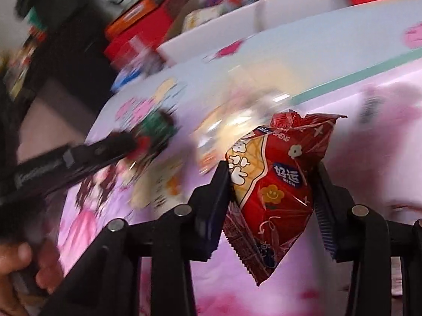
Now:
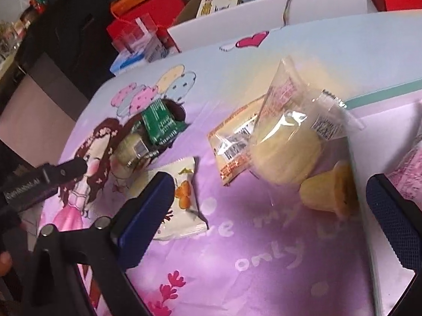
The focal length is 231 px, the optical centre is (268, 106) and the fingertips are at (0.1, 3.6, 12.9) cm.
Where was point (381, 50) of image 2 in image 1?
[341, 44]
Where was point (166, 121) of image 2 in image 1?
[161, 127]
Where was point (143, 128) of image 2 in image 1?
[143, 135]
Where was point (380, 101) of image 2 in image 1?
[329, 93]
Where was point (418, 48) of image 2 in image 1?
[377, 38]
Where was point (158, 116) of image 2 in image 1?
[154, 124]
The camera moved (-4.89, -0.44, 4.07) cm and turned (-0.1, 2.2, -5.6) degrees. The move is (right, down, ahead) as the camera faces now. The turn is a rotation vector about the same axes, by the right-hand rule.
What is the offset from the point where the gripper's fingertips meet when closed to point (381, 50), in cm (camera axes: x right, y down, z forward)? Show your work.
Match in image 1: (341, 44)
Lens distortion: too large to triangulate
Depth ≈ 27.1 cm
Right of the camera ≈ 15.0 cm
Down from the camera ≈ -7.4 cm
Offset = (right, down, depth) − fingertips = (15.0, -7.4, 27.1) − (0.1, 3.6, 12.9) = (14.9, -11.0, 14.2) cm
Between the fingers? no
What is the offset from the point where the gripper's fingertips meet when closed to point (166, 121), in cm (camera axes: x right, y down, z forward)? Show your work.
Match in image 1: (161, 127)
Lens distortion: too large to triangulate
Depth ≈ 27.9 cm
Right of the camera ≈ -13.2 cm
Down from the camera ≈ 1.9 cm
Offset = (right, down, depth) − fingertips = (-13.2, 1.9, 27.9) − (0.1, 3.6, 12.9) = (-13.3, -1.7, 15.0) cm
Between the fingers? no
